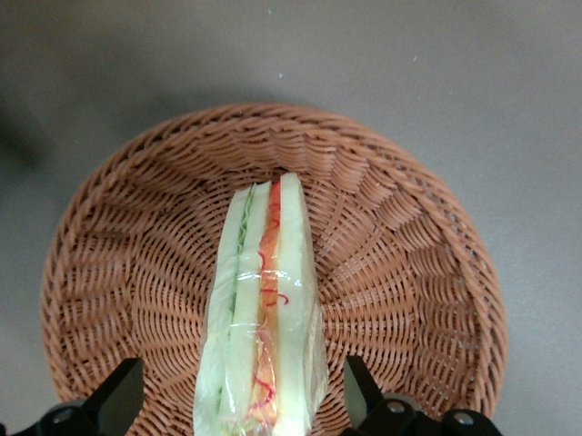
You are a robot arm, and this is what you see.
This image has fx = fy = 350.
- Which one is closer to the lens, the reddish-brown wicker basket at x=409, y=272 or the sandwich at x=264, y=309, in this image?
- the sandwich
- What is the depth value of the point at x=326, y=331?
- roughly 251mm
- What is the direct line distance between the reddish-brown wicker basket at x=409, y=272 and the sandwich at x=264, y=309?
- roughly 118mm
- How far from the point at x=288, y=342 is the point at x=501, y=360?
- roughly 130mm
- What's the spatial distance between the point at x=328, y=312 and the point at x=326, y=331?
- roughly 15mm
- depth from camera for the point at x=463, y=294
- roughly 203mm
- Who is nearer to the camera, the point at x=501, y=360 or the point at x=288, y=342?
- the point at x=288, y=342
